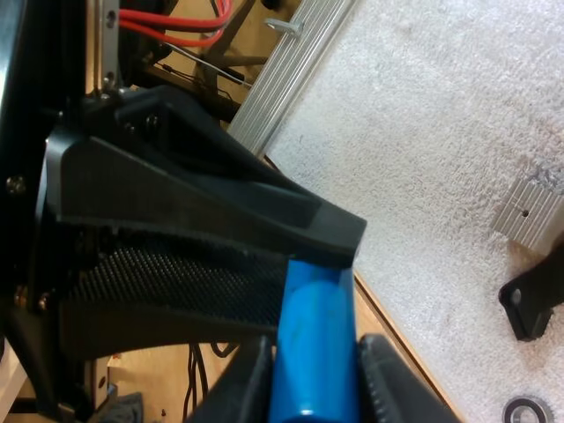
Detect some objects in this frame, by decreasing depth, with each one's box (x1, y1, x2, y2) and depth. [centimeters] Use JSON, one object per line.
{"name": "ribbed metal block", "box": [228, 0, 356, 156], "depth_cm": 64.9}
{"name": "black plastic bracket", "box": [499, 244, 564, 341], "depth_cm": 36.4}
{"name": "ribbed metal block", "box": [492, 180, 564, 255], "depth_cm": 36.0}

